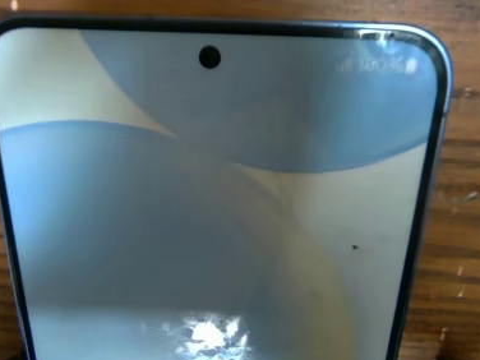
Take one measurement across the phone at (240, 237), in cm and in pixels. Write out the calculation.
Actual span ≈ 7.8 cm
Edge pixels: (5, 237), (420, 237)
Span in pixels = 420 - 5 = 415 px
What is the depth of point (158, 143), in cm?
7.0
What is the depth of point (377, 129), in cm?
7.0
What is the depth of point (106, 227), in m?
0.076
